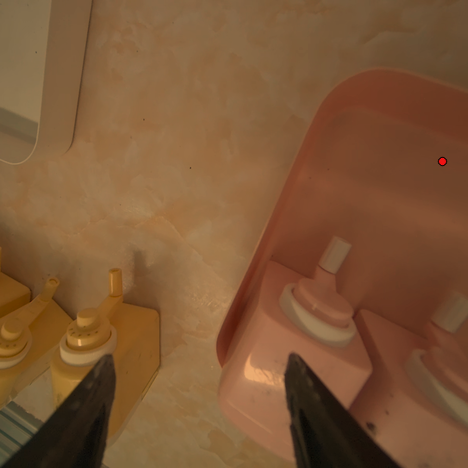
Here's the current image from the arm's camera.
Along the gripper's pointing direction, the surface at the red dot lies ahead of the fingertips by 88 mm.
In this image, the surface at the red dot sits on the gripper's right.
